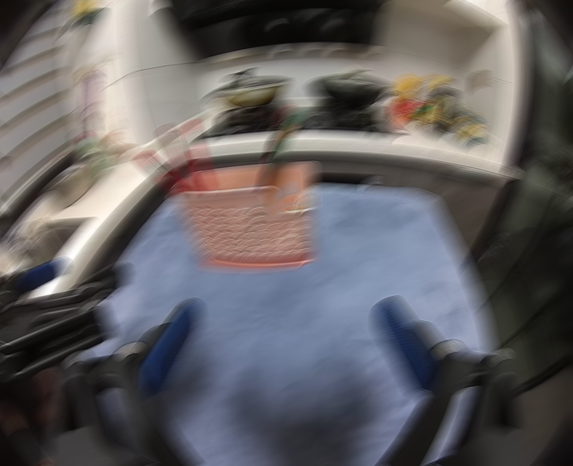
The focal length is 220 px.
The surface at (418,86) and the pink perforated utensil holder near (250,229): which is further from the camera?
the surface at (418,86)
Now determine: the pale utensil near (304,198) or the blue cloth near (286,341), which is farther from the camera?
the pale utensil
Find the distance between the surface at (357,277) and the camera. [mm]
approximately 330 millimeters
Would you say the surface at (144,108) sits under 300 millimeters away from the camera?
no
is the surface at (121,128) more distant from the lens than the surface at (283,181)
yes
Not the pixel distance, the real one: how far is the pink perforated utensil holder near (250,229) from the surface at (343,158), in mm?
approximately 490 millimeters
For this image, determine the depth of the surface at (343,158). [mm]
approximately 657 millimeters
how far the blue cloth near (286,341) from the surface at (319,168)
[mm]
approximately 570 millimeters
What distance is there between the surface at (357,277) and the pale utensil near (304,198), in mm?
approximately 145 millimeters
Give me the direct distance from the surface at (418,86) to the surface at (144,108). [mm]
approximately 1270 millimeters
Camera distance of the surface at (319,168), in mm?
approximately 693 millimeters
